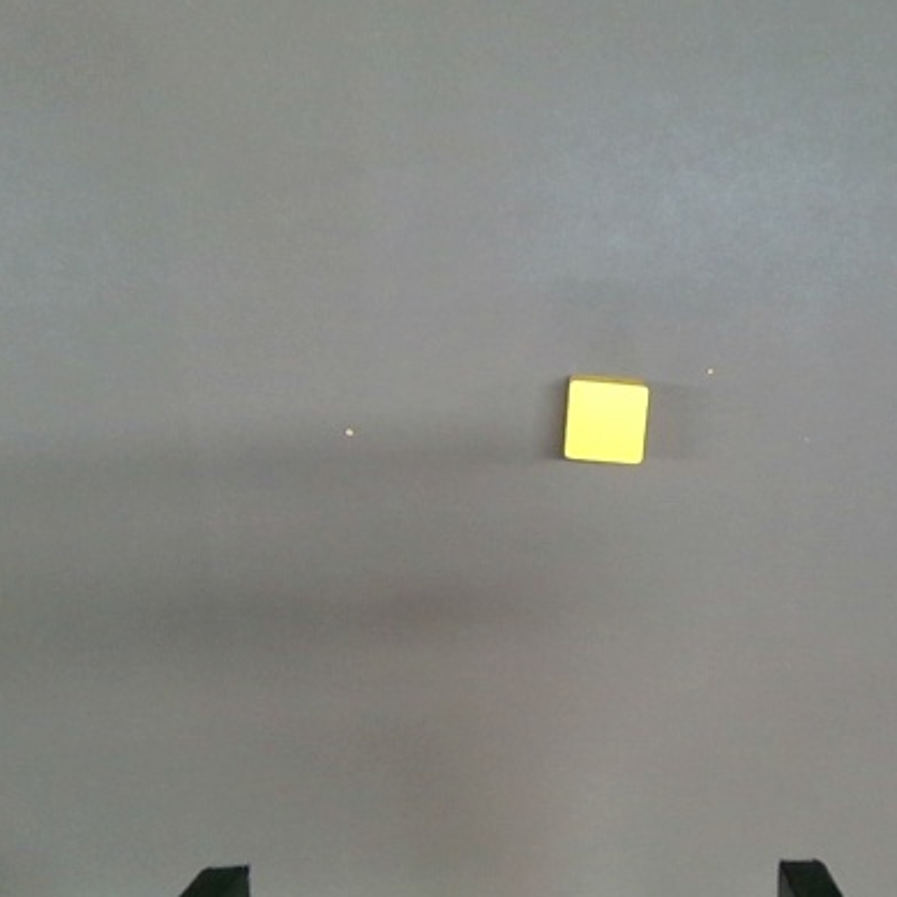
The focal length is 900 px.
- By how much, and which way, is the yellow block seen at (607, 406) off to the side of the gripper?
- 1.4 in right
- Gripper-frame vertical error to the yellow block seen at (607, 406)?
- 4.2 in up
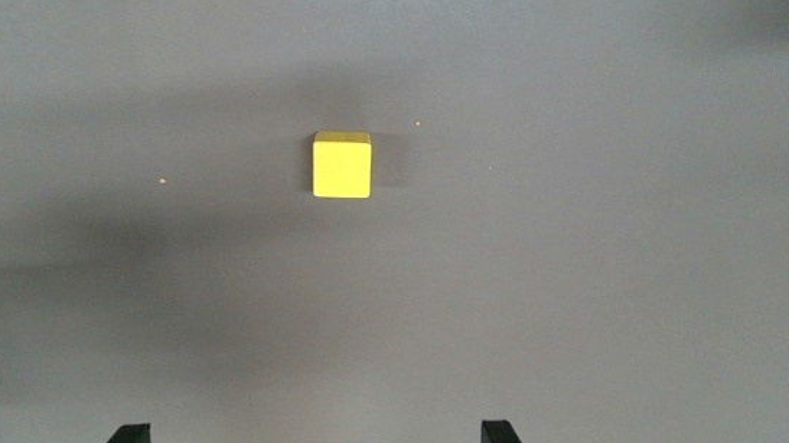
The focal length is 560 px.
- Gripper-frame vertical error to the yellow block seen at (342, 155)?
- 3.4 in up
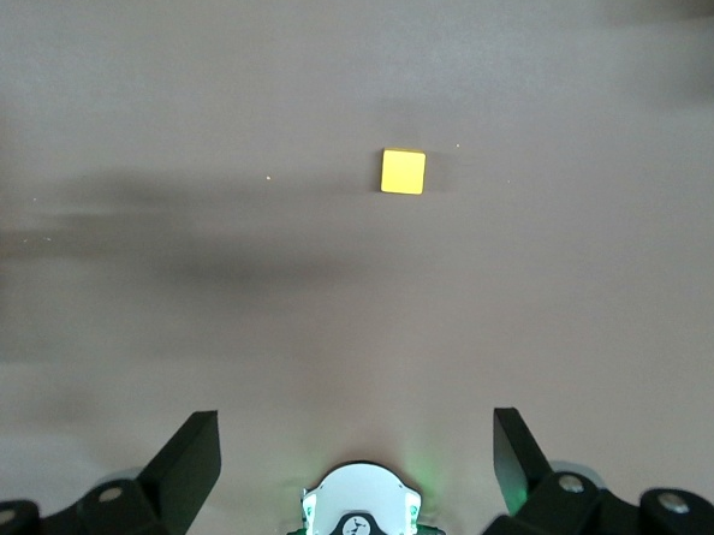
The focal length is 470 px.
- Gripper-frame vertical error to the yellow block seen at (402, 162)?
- 4.5 in up
